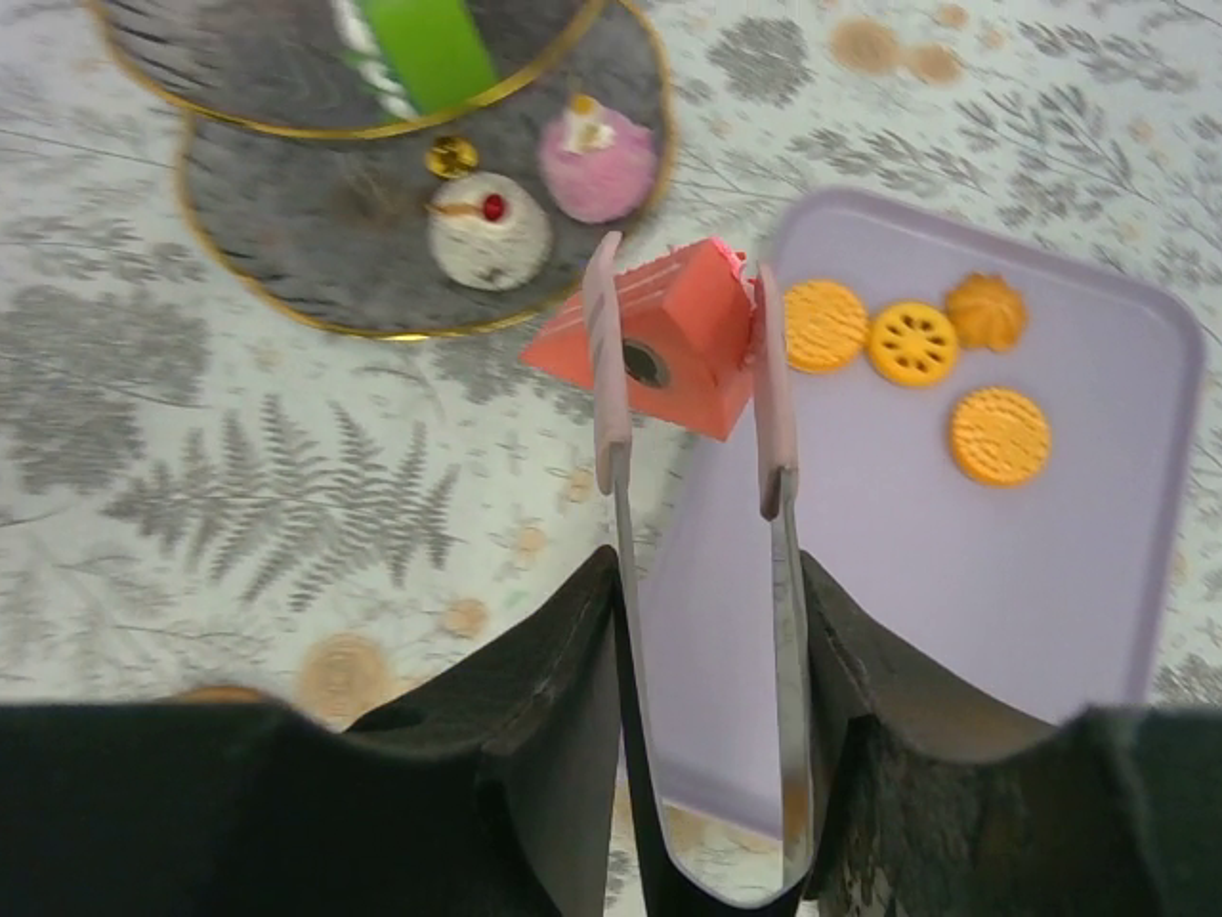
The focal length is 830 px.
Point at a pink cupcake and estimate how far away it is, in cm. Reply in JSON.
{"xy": [596, 148], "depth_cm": 38.4}
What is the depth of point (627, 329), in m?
0.170
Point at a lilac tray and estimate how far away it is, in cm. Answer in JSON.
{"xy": [1012, 577], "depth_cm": 37.6}
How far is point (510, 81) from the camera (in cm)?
27.5
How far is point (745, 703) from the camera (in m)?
0.354
